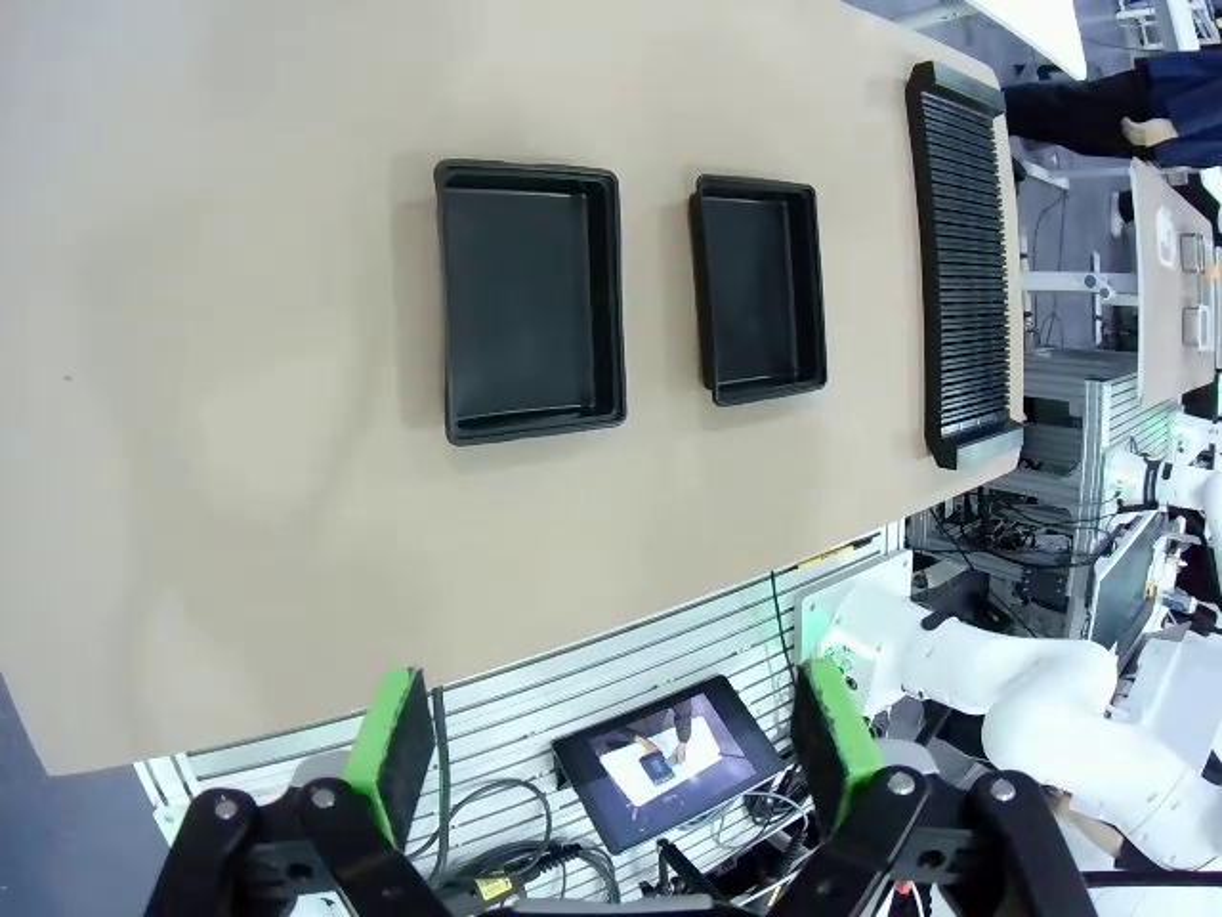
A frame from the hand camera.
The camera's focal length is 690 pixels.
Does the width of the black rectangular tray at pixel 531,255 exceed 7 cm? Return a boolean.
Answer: true
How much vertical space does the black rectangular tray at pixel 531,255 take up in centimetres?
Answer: 2.8 cm
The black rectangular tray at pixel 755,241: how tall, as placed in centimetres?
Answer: 3.0 cm
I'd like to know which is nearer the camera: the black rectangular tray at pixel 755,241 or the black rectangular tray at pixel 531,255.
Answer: the black rectangular tray at pixel 531,255
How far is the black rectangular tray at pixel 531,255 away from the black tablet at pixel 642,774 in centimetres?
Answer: 56.2 cm
